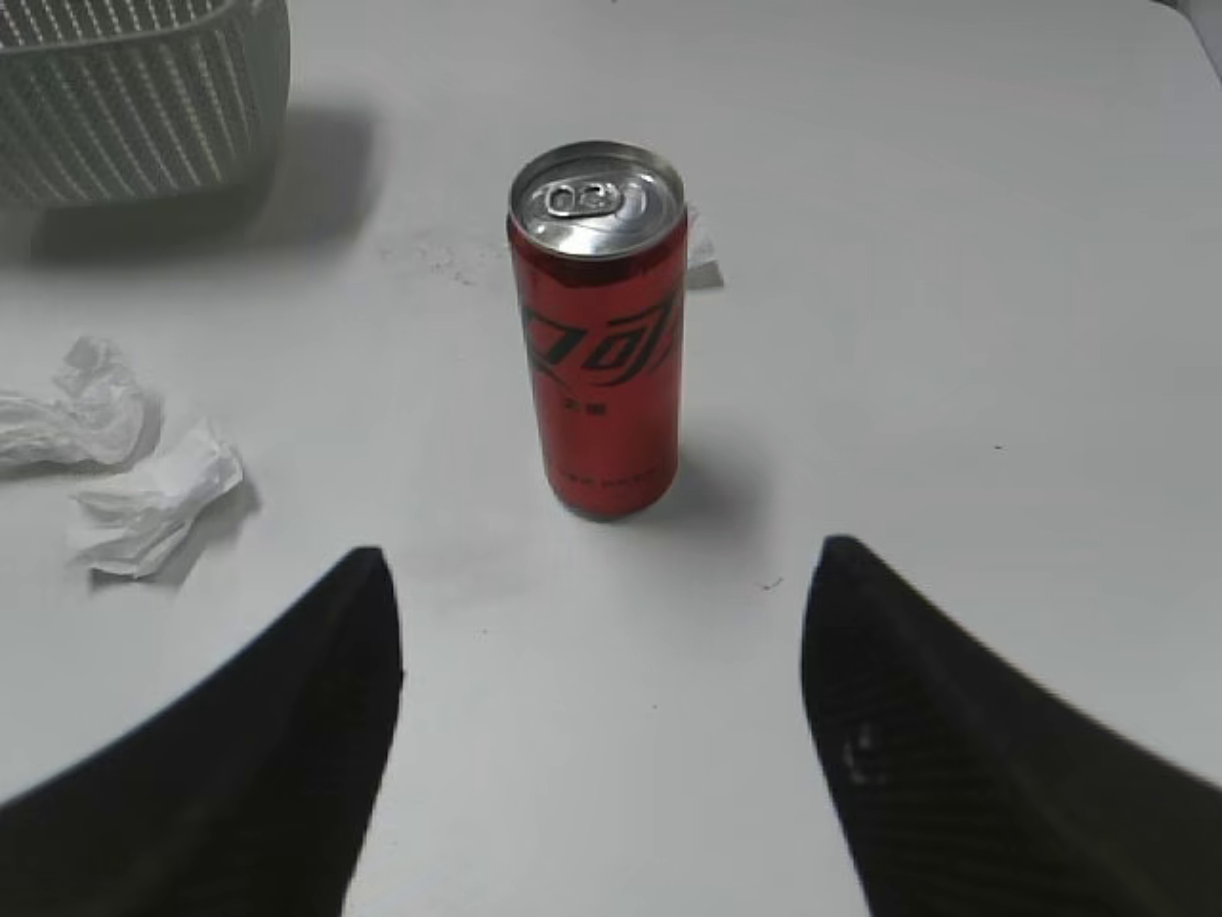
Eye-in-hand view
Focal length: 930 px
required jaw opening for the red can - 5.1 cm.
depth reading for the red can - 28.1 cm.
